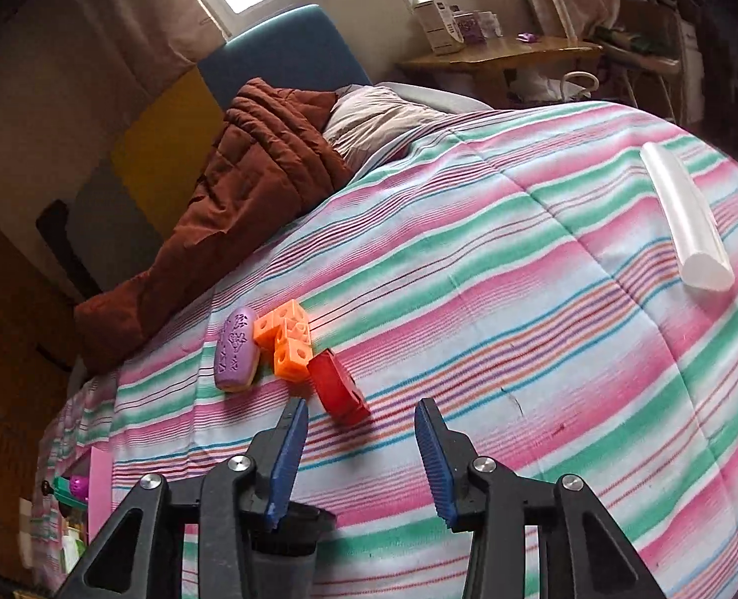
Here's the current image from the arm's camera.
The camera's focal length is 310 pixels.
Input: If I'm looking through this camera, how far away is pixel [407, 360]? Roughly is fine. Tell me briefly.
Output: Depth: 18 centimeters.
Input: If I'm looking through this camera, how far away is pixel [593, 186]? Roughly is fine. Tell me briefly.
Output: Depth: 20 centimeters.
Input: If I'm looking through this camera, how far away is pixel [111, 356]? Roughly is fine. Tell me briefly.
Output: Depth: 33 centimeters.
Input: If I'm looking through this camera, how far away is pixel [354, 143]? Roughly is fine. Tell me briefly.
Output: Depth: 40 centimeters.
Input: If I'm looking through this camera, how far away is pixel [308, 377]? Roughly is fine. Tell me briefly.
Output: Depth: 20 centimeters.
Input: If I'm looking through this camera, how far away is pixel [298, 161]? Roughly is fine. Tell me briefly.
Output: Depth: 34 centimeters.
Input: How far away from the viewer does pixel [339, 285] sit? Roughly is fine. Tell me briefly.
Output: The camera is 25 centimeters from pixel [339, 285].
